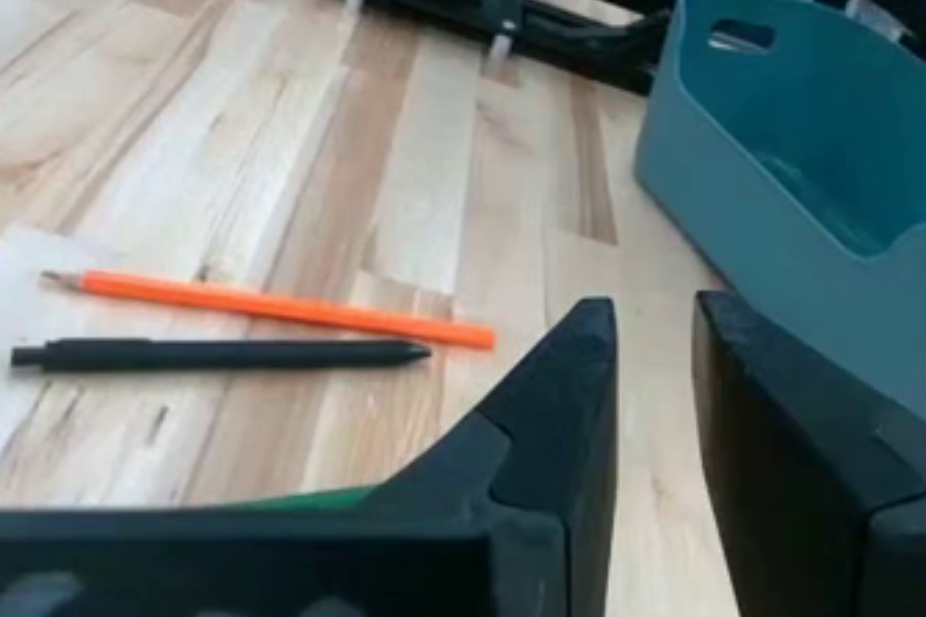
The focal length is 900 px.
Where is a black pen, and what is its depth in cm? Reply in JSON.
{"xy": [70, 352], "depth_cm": 29.8}
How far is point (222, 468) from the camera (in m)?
0.29
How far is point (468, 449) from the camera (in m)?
0.07
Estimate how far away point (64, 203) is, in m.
0.36
